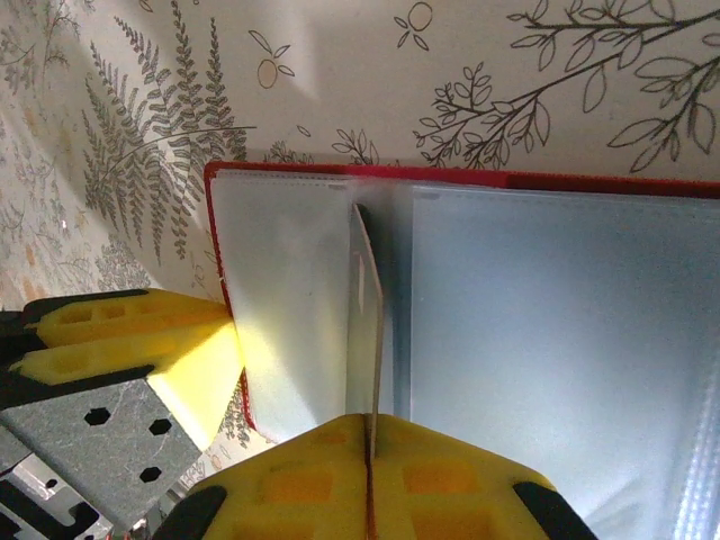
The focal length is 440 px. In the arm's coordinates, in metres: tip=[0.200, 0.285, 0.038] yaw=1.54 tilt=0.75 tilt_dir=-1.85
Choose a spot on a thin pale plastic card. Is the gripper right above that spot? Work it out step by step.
Thin pale plastic card: pixel (370, 316)
Going straight down, the gripper lands at: (425, 395)
Gap right in the picture: about -0.014 m
Gap up in the picture: about 0.019 m
Picture right, in the arm's axes = (cos(yaw), sin(yaw)) = (cos(1.54), sin(1.54)) = (0.031, 1.000)
Picture up, in the arm's axes = (-sin(yaw), cos(yaw)) = (-1.000, 0.031)
Move = gap right * picture right + gap up * picture up = -0.014 * (0.031, 1.000) + 0.019 * (-1.000, 0.031) = (-0.019, -0.013) m
Goal = tip + move = (0.200, 0.285) + (-0.019, -0.013) = (0.181, 0.272) m
Distance to move = sqrt((-0.019)^2 + (-0.013)^2) = 0.023 m
Lined up (within 0.02 m)? 0.023 >= 0.02, so no
